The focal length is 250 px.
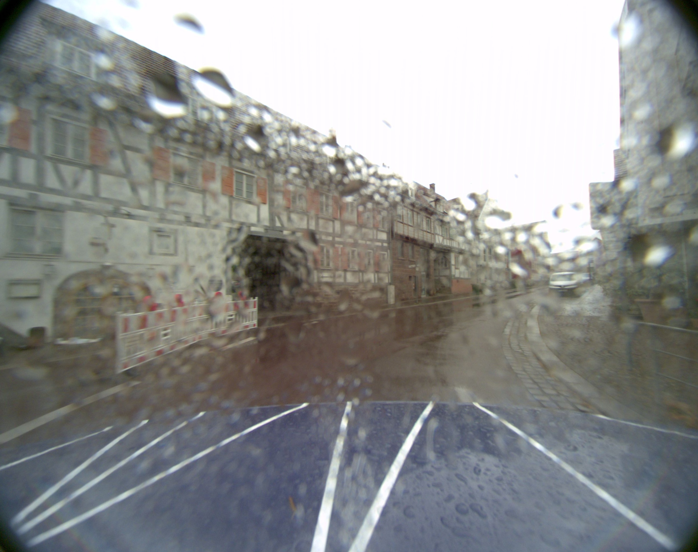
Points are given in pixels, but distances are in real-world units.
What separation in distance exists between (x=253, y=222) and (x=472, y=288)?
81.1 feet

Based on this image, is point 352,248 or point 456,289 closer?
point 352,248

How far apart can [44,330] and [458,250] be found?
27405 millimetres

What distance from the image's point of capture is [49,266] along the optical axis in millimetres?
6640

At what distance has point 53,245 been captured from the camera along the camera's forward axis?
6.80 metres

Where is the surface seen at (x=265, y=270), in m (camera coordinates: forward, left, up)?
(16.09, 5.59, 0.56)

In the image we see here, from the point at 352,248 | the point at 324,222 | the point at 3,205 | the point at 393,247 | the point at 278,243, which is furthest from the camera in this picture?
the point at 393,247

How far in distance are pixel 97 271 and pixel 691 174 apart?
1640cm

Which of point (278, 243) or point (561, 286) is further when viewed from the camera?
point (561, 286)

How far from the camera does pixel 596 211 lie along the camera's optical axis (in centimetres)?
370

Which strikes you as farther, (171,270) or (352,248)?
(352,248)

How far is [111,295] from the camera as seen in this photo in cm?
739

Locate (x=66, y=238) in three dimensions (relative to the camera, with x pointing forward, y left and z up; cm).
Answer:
(684, 793, 113)

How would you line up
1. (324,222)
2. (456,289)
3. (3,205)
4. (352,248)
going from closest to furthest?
(3,205), (324,222), (352,248), (456,289)

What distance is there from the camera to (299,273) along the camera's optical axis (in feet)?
41.4

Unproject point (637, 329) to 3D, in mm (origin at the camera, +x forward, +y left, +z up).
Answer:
(6059, -7088, -1250)

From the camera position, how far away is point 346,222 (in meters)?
13.9

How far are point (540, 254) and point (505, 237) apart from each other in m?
22.0

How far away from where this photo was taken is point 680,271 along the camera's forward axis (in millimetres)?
6075

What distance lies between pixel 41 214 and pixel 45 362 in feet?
13.7

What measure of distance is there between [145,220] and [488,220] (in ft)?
126

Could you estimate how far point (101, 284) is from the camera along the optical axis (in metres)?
7.25

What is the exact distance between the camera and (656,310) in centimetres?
628
